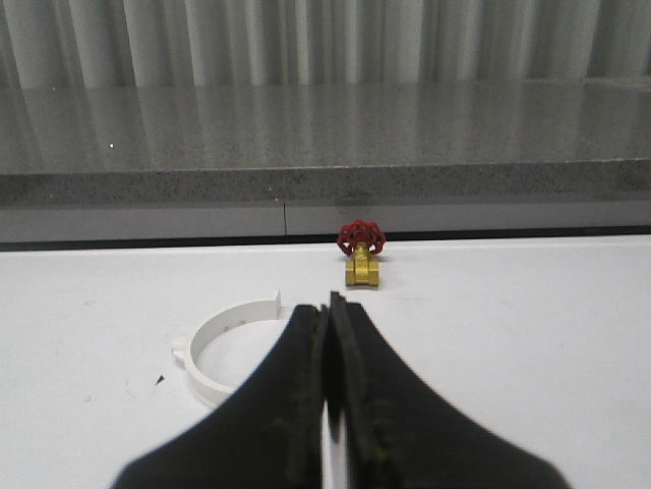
Prompt: Between the red handwheel at (361, 234) and the surface at (128, 363), how far is it? In millimeters, please. Number only.
Response: 255

Prompt: Measure the surface at (84, 363) to the surface at (577, 252), straight line. In millimeters, please. Number only.
Response: 498

Prompt: As seen in the photo, which lies farther from the camera: the surface at (84, 363) or the red handwheel at (361, 234)?
Response: red handwheel at (361, 234)

Prompt: Can you tell how far the surface at (577, 252) is from the camera? In millimeters, please. Number only.
Response: 551

Prompt: The surface at (397, 420) and the surface at (391, 204): which of them is farther from the lens?
Response: surface at (391, 204)

